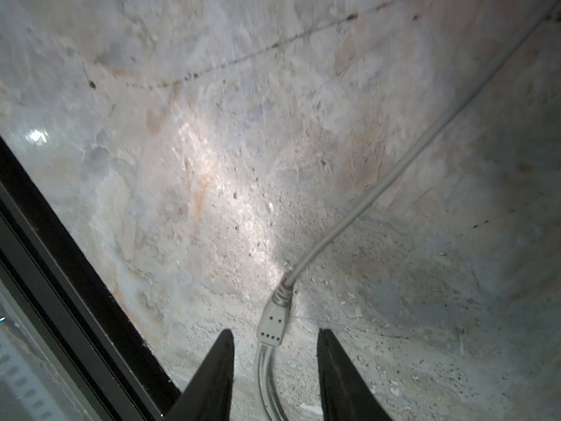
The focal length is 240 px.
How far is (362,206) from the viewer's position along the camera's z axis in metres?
0.12

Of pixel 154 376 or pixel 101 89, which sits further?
pixel 154 376

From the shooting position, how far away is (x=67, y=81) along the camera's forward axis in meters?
0.13

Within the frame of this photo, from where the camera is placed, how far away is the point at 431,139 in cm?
10.3

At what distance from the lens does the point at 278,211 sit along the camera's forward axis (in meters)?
0.12

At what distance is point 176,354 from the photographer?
159 millimetres

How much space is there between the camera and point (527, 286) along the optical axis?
0.11m

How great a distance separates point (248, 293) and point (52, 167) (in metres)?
0.14

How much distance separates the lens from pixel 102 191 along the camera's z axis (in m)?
0.14

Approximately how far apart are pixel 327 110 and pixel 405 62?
35 millimetres

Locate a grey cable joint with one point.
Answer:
[271,325]

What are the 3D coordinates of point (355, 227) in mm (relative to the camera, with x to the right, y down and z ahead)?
(37, 8, 118)

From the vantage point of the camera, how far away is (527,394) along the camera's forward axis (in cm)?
12.1

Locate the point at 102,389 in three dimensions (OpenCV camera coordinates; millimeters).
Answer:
(-137, 128, 180)

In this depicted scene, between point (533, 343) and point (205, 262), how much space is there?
16.7cm

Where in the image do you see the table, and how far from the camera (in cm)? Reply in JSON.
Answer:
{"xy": [184, 182], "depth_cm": 13.0}

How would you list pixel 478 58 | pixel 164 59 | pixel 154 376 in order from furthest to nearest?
pixel 154 376
pixel 164 59
pixel 478 58

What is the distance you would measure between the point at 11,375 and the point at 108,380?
0.308ft
